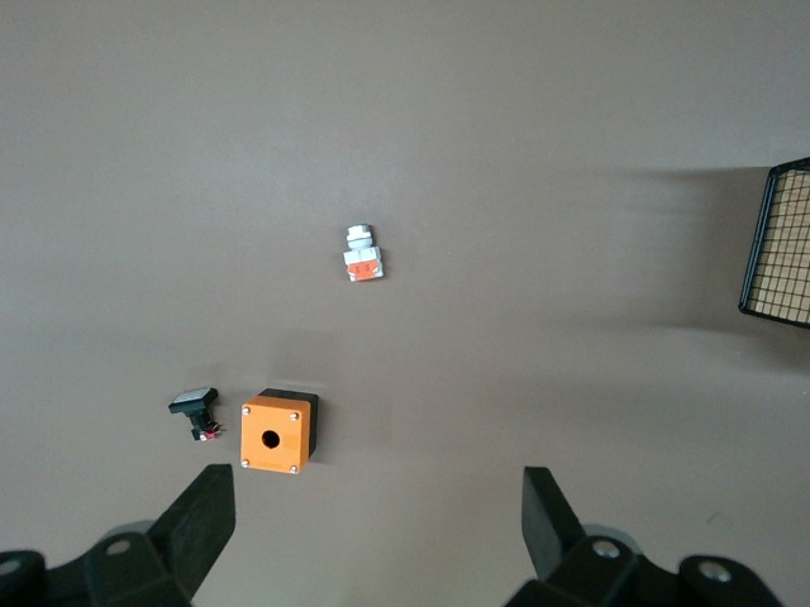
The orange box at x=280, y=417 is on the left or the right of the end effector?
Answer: left
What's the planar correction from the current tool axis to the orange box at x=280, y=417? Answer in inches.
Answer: left 5.4in and down 3.8in
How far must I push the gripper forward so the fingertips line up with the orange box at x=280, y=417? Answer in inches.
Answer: approx. 15.1in
